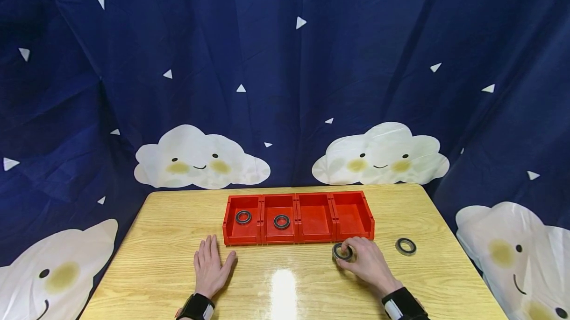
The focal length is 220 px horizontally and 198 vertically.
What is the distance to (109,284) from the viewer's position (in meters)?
0.58

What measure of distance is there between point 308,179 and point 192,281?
1.564 ft

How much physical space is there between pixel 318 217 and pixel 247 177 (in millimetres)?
281

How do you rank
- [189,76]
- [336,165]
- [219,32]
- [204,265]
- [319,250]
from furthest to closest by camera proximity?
[336,165] → [319,250] → [204,265] → [189,76] → [219,32]

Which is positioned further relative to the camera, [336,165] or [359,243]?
[336,165]

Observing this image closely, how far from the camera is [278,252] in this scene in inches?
25.21

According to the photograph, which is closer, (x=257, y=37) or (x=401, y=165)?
(x=257, y=37)

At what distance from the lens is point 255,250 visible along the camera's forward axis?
2.108ft

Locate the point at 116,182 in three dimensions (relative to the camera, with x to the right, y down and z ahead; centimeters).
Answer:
(-47.3, 7.2, 61.9)

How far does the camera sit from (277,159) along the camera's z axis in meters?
0.72

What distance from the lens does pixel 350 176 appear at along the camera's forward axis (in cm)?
78.9

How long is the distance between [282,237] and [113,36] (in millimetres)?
669

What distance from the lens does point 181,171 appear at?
75.4cm

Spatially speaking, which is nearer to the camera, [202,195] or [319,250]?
[319,250]

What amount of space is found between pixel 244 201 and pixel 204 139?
0.809 ft

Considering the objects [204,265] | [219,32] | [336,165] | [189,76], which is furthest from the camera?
[336,165]

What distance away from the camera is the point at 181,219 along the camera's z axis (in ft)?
2.38

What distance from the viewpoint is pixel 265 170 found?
0.75 metres

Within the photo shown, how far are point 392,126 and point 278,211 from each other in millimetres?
442

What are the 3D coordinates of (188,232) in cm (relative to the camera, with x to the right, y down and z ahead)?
(-30.1, 25.3, 68.9)

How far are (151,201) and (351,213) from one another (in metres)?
0.69

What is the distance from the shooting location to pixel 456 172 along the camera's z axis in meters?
0.67

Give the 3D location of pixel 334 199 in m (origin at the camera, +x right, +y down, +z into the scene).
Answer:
(0.149, 0.133, 0.683)
